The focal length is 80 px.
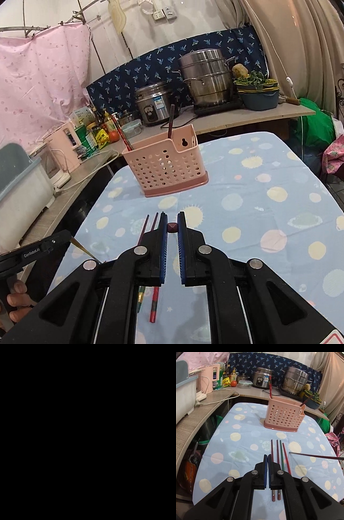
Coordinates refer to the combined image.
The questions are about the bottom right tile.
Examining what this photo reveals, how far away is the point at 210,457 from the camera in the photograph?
0.233 meters

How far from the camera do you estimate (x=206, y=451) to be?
9.65 inches

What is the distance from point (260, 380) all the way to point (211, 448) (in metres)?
0.814

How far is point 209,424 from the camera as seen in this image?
0.493 meters

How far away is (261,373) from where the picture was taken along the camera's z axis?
2.194 feet

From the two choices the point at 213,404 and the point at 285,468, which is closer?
the point at 285,468

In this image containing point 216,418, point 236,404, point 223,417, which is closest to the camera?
point 236,404

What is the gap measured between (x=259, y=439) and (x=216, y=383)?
0.696 meters

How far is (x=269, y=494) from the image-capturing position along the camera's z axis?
18.2cm

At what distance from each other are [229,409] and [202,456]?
57.6 cm

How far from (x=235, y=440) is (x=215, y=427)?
441 millimetres

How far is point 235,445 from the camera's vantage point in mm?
284

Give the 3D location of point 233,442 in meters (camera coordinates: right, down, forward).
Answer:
(-0.100, 0.026, 0.292)

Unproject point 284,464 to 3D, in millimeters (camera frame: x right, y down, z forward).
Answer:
(85, 101, 258)

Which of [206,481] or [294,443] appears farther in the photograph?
[294,443]

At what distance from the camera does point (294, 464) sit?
260 mm

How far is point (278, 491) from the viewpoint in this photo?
0.625ft
